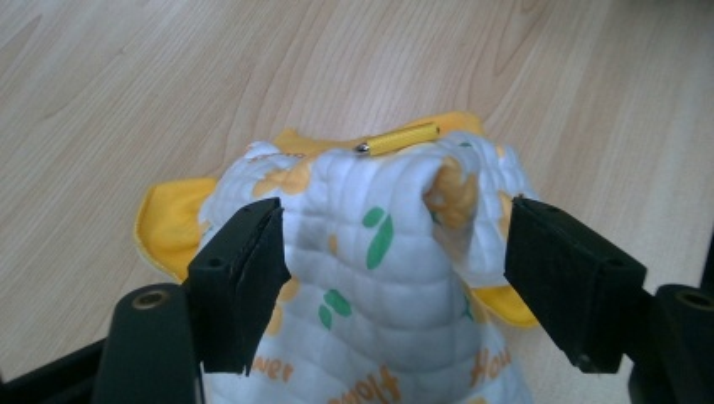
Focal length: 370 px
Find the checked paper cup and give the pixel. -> no checked paper cup in this image
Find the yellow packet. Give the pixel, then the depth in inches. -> can't see any yellow packet
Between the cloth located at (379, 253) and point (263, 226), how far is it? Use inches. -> 1.3 inches
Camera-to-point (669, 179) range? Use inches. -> 7.6 inches
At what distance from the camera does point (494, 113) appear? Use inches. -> 8.1 inches
